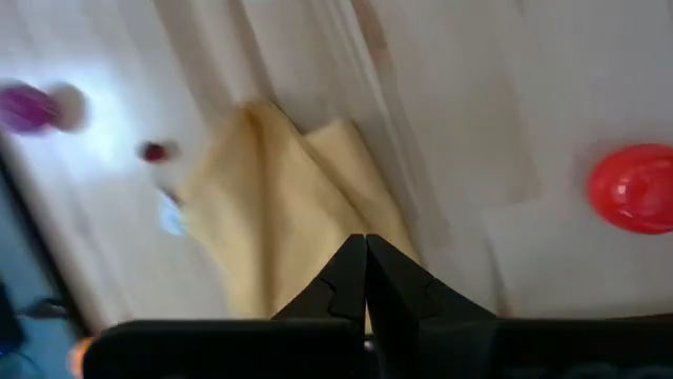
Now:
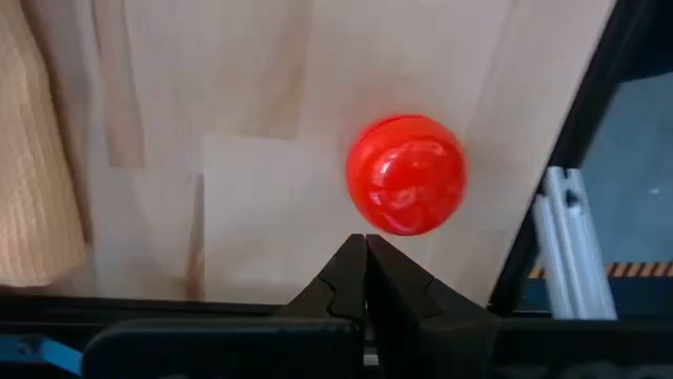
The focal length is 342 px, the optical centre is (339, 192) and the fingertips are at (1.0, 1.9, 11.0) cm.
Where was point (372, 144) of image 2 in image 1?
[603, 177]
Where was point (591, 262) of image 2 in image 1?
out of view
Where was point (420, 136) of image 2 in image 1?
[643, 159]
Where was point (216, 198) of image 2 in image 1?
[503, 251]
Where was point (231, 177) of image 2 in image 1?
[509, 234]
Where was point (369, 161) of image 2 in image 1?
[606, 189]
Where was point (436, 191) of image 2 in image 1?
out of view
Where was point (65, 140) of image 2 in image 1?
[411, 241]
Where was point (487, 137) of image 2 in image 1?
out of view
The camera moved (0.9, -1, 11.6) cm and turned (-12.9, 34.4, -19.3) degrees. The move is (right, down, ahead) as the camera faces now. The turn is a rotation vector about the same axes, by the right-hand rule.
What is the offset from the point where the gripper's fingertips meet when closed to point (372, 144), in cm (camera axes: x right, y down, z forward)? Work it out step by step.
Match in image 1: (603, 177)
Lens distortion: small
With the camera's turn undone = (603, 177) rotated by (12.9, -34.4, 19.3) degrees = (366, 150)
Disparity in x = 366 - 372 = -6 px, too small to triangulate
Depth by eye ≈ 14.3 cm
Right of the camera = (x - centre x) × depth / focal length = (372 - 339) × 14.3 / 342 = 1.4 cm
Down from the camera = (y - centre y) × depth / focal length = (144 - 192) × 14.3 / 342 = -2.0 cm
From the fingertips = (right, down, depth) - fingertips = (1.4, -2.0, 14.3) - (1.0, 1.9, 11.0) = (0.4, -3.9, 3.3) cm
Would the fingertips close on that exact spot? no
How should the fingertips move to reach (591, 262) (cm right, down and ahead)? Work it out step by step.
Match in image 1: out of view, so can't triangulate
Depth by eye ≈ 18.1 cm
Right of the camera ≈ 13.6 cm
Down from the camera ≈ 3.8 cm
From the fingertips = (right, down, depth) - fingertips = (13.6, 3.8, 18.1) - (1.0, 1.9, 11.0) = (12.6, 1.9, 7.1) cm
Would the fingertips close on that exact spot? no
